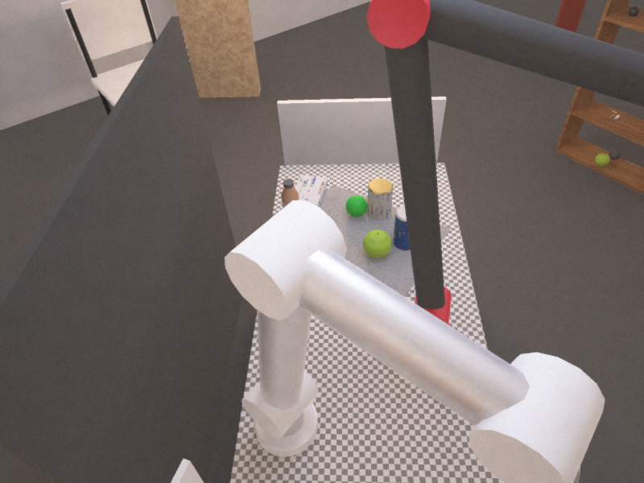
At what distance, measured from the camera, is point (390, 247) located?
136.4cm

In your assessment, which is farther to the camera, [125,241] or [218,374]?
[218,374]

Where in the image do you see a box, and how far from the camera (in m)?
[311, 188], 1.576 m

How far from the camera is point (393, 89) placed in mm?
745

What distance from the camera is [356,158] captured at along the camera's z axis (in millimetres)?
1891

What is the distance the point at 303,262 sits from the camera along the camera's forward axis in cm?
56.2

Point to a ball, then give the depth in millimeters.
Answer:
(357, 206), 1464 millimeters

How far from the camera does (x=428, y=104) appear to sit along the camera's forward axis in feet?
2.483

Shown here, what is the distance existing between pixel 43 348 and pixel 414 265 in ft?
2.233

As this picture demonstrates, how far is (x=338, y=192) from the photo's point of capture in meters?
1.598

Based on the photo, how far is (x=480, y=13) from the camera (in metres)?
0.651

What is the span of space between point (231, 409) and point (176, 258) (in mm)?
723

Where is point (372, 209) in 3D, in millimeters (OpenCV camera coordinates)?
(152, -96, 1473)

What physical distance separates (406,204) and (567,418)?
0.486 meters

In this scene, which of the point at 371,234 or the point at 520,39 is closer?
the point at 520,39

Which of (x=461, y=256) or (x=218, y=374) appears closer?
(x=461, y=256)

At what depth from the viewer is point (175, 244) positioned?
1.340 m

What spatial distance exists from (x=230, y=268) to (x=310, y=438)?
0.563 meters

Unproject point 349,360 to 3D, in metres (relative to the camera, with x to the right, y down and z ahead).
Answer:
(0.066, 0.283, 1.164)

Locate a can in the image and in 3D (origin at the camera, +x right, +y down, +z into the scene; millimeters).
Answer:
(379, 199), at (168, -124, 1432)
